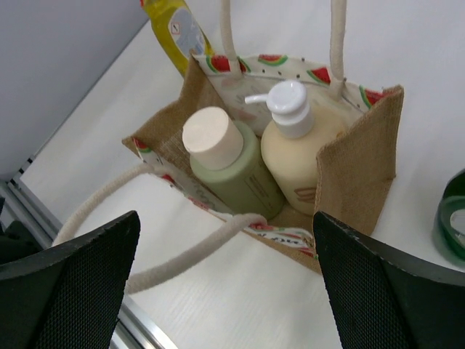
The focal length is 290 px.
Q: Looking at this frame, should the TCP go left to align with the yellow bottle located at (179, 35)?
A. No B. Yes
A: B
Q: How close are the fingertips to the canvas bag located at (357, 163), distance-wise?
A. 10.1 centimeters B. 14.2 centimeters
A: B
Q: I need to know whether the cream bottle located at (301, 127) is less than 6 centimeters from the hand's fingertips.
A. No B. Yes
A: A
